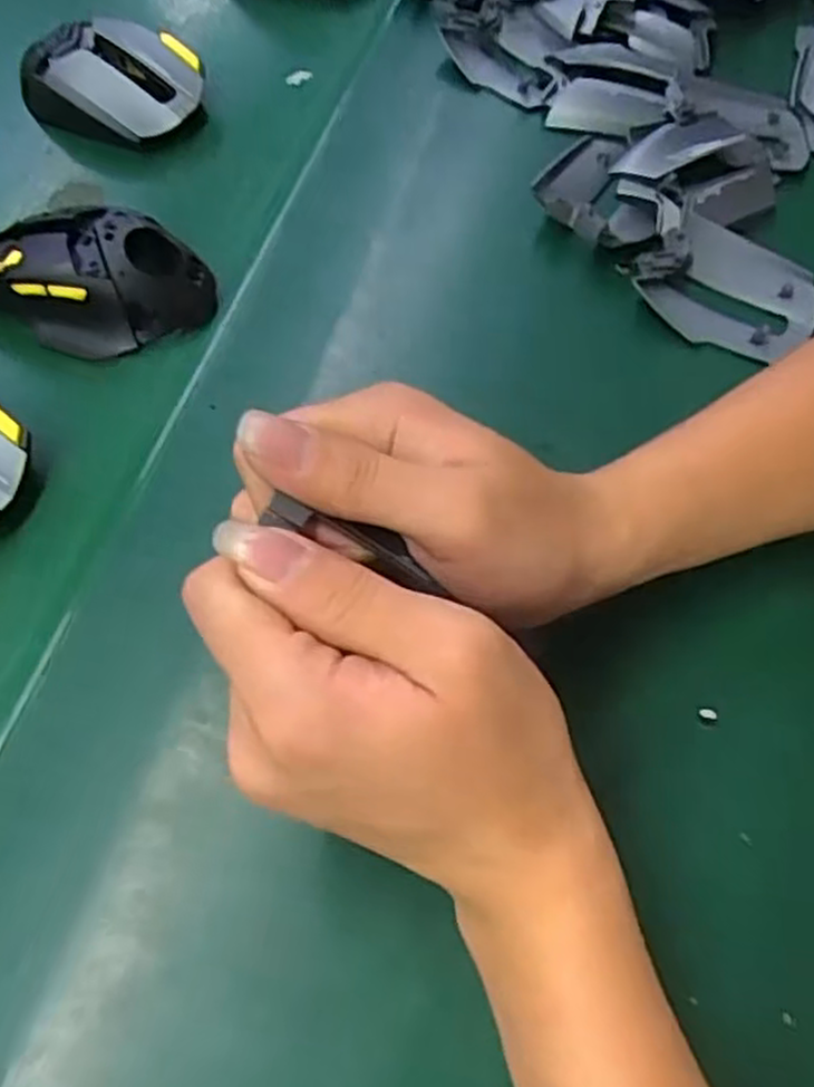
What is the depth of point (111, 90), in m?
0.46
